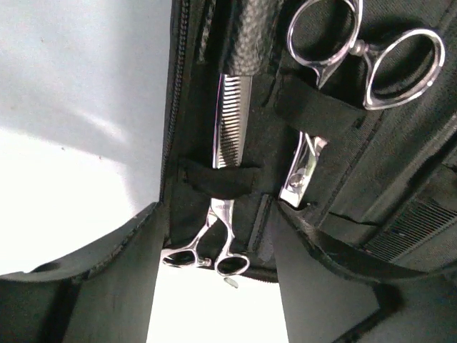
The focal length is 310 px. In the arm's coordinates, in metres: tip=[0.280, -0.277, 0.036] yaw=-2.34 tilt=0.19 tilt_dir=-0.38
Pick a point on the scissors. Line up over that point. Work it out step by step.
Scissors: at (372, 51)
Where the gripper would land: (217, 201)
Offset right in the picture ≈ 0.054 m
Offset up in the picture ≈ 0.076 m
Picture right, in the arm's axes = (cos(yaw), sin(yaw)) = (cos(-2.34), sin(-2.34)) = (-0.696, -0.718)
Picture up, in the arm's axes = (-sin(yaw), cos(yaw)) = (0.718, -0.696)
Move = offset right × picture right + offset up × picture up = 0.054 × (-0.696, -0.718) + 0.076 × (0.718, -0.696) = (0.017, -0.092) m
Goal = tip + move = (0.280, -0.277) + (0.017, -0.092) = (0.297, -0.369) m
Length of the move = √(0.017² + (-0.092)²) = 0.094 m
Lined up before the move (within 0.02 m)? 0.094 ≥ 0.02, so no
